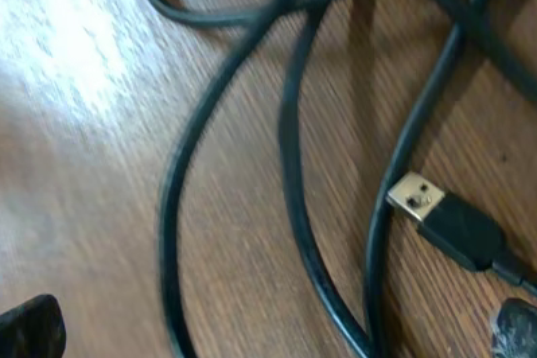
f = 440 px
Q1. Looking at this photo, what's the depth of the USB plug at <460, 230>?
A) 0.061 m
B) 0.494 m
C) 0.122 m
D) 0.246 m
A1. C)

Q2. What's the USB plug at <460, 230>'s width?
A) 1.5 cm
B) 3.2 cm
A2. A)

